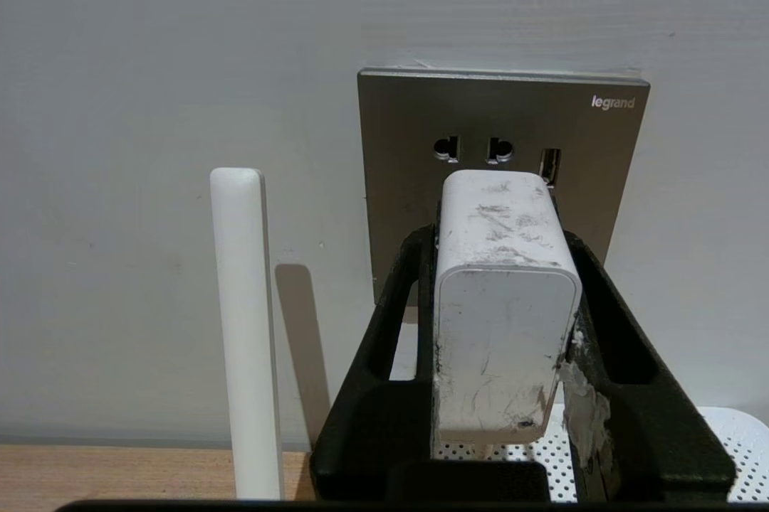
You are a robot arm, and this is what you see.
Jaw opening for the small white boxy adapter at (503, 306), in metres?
0.030 metres
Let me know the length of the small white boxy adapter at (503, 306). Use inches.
2.8 inches
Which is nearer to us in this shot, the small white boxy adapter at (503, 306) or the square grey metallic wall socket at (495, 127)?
the small white boxy adapter
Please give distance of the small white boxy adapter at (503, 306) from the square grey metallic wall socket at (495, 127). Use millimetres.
66 millimetres
